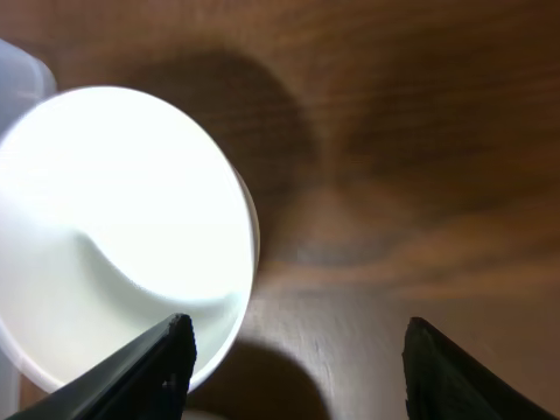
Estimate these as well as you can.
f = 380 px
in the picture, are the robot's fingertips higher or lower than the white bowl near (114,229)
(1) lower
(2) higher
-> 1
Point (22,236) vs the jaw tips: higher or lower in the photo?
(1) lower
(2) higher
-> 2
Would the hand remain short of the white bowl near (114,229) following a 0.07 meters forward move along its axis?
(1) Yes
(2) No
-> 1
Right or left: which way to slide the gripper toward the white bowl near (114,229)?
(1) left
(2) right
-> 1
